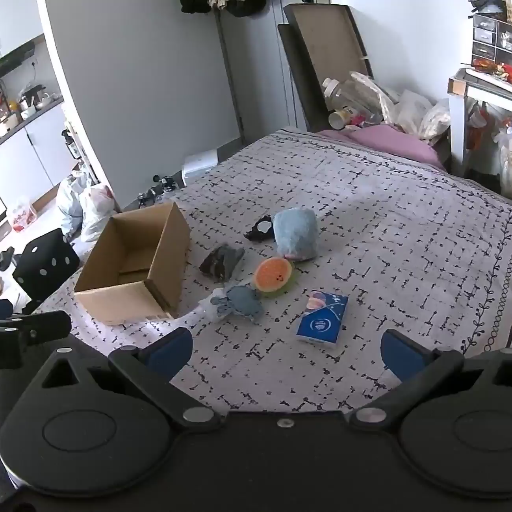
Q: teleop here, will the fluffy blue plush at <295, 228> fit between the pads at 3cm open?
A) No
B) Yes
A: A
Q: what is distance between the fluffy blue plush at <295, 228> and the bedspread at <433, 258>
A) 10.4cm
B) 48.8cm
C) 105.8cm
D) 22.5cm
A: D
